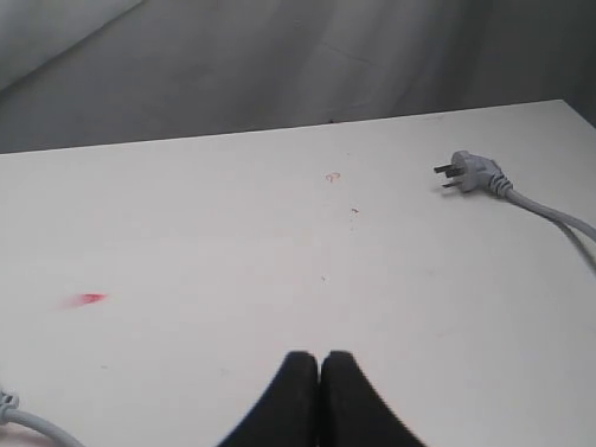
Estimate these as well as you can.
Measured sideways from the fingers, the position of the plug at pixel (470, 172) is 5.6 inches to the right.
In the gripper's forward direction, the gap from the tips to the plug at pixel (470, 172) measures 15.6 inches.
